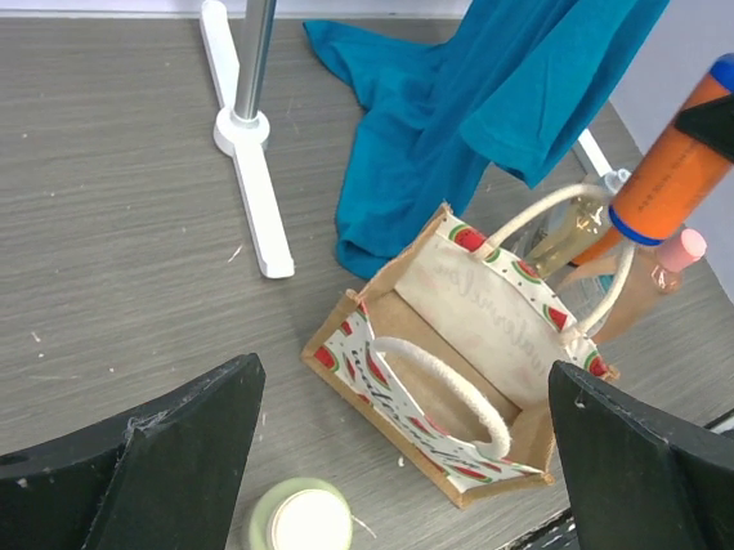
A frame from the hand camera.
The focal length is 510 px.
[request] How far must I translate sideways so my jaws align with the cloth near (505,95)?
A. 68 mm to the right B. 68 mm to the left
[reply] A
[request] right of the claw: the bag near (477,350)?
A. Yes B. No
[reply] A
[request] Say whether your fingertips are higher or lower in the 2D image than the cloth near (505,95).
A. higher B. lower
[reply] B
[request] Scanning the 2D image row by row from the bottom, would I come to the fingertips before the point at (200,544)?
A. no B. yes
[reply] A
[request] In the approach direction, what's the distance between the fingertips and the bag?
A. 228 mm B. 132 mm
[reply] A
